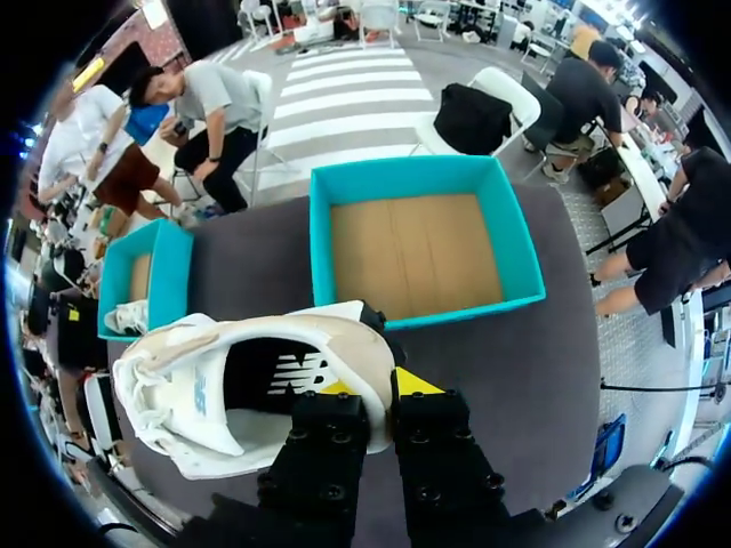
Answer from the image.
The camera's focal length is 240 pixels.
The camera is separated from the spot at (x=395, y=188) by 49.6 centimeters.
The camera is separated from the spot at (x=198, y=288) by 48.5 centimeters.
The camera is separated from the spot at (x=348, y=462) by 5.8 centimeters.
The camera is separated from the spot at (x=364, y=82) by 179.0 centimeters.
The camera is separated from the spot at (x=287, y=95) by 177.6 centimeters.
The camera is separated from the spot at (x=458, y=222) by 51.8 centimeters.
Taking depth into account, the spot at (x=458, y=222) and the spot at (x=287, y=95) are 245.0 centimeters apart.
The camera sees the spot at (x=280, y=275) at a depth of 49.3 centimeters.
